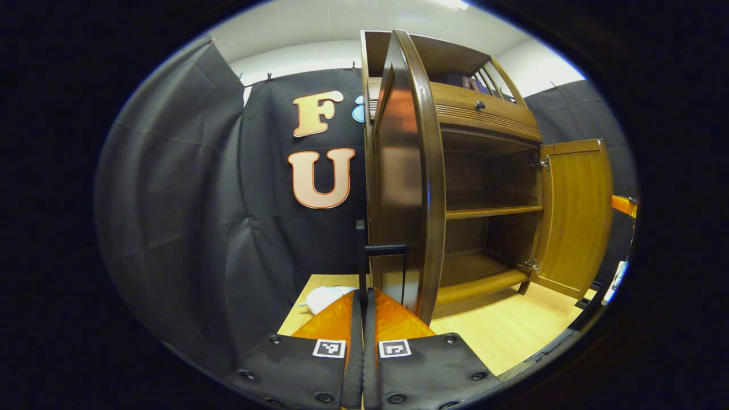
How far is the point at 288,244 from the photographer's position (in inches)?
34.21

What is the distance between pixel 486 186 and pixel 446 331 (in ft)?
2.183

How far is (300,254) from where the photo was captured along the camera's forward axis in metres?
0.875

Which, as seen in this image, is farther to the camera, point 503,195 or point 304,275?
point 304,275

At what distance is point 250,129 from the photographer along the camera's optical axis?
2.513 ft

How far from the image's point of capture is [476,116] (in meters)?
0.325

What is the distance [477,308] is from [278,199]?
3.254 ft

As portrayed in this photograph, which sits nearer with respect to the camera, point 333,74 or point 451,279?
point 451,279

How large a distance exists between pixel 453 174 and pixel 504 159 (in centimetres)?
23.8

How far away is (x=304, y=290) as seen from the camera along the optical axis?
614mm

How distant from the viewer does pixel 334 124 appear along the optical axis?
784 millimetres

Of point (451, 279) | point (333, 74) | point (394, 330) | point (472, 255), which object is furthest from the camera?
point (333, 74)

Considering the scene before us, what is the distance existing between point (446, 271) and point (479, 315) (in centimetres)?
24.3

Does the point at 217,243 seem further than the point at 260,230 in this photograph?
No

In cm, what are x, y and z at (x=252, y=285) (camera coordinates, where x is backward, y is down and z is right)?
(-68.7, 42.8, -54.7)

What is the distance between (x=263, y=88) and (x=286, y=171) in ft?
2.301

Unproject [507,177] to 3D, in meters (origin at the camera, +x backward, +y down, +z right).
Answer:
(-0.540, -0.130, 0.553)

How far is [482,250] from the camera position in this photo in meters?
0.709

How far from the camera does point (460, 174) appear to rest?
2.190 feet

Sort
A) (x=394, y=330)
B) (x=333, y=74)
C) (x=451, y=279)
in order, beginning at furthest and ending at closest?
(x=333, y=74) → (x=451, y=279) → (x=394, y=330)

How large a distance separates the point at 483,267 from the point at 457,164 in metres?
0.480

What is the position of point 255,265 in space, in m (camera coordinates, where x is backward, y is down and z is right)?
(-0.740, 0.322, -0.538)

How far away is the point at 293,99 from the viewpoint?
0.790 meters
